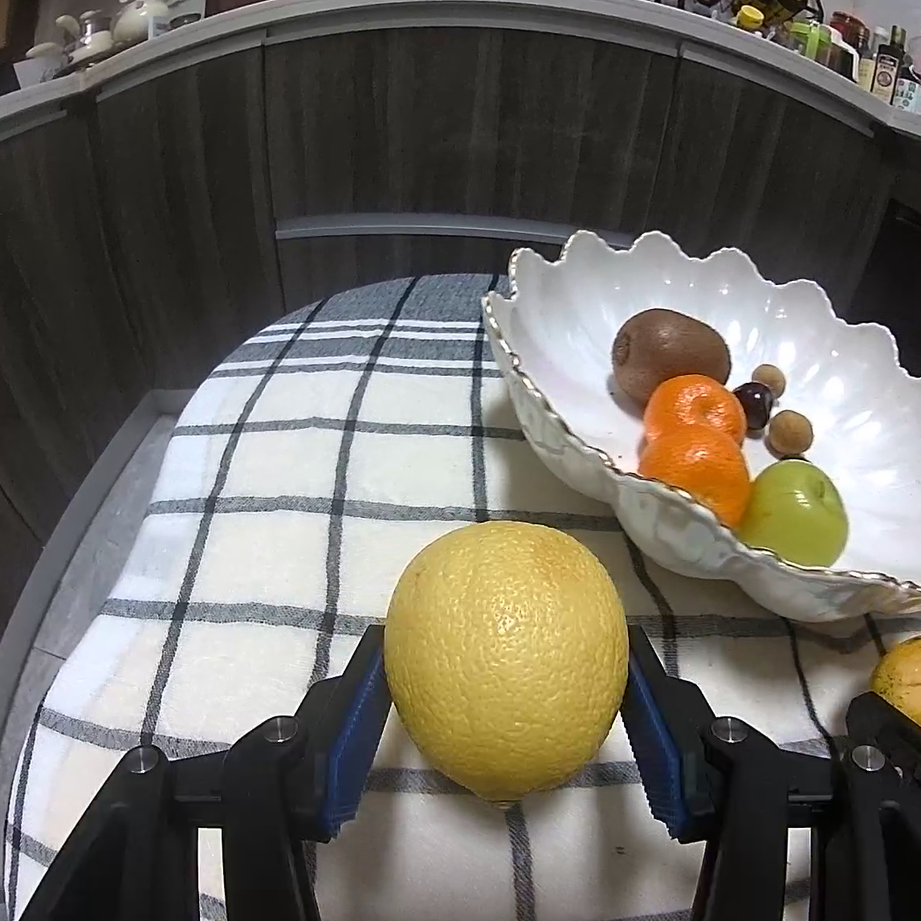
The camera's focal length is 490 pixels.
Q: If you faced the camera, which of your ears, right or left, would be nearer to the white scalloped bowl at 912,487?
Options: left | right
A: left
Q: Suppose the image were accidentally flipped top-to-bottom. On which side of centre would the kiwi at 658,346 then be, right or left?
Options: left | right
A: right
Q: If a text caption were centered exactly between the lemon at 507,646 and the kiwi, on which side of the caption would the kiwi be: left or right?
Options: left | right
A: right
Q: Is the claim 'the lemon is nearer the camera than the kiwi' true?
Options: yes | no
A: yes
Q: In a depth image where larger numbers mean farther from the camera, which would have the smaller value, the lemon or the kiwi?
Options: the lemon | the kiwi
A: the lemon
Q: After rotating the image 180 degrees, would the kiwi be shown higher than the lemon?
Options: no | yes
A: no
